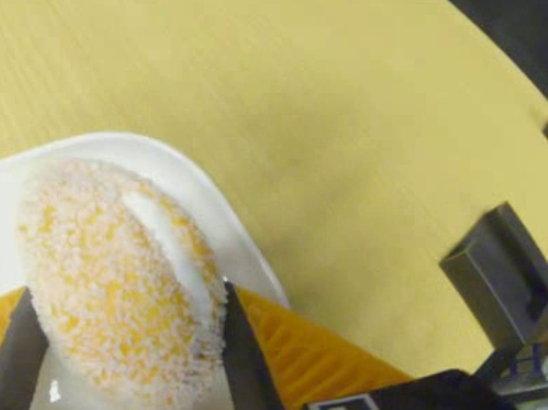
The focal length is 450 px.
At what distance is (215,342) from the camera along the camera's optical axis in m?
0.125

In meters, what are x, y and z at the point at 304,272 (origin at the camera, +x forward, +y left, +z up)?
(0.192, -0.014, -0.033)

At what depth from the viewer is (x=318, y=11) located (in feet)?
0.929

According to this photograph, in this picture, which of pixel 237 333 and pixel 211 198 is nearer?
pixel 237 333

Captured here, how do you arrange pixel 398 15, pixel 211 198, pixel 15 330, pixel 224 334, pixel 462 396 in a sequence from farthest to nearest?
pixel 398 15 > pixel 211 198 > pixel 224 334 > pixel 15 330 > pixel 462 396

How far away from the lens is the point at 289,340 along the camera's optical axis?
0.400ft

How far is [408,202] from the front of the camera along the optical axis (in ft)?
0.752

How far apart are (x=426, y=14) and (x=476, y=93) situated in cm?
9.3

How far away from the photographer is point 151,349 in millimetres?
111

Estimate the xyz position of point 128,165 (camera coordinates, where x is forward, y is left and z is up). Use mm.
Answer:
(180, 60, 18)

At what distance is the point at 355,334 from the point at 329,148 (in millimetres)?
103

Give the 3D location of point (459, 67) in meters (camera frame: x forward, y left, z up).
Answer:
(0.309, -0.146, 0.107)

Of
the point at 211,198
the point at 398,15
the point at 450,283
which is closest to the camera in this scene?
the point at 211,198

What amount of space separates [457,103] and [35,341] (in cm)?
28.4

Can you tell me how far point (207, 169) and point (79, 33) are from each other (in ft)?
0.366

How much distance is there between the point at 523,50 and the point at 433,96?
54.1 centimetres

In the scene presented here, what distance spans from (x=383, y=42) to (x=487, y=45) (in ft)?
0.433

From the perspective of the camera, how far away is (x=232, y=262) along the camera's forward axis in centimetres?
17.9

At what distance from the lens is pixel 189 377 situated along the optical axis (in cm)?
11.5

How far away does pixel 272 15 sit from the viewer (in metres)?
0.264

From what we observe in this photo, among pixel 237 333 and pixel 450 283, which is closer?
pixel 237 333

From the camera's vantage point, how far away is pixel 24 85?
0.599ft

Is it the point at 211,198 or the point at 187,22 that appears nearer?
the point at 211,198
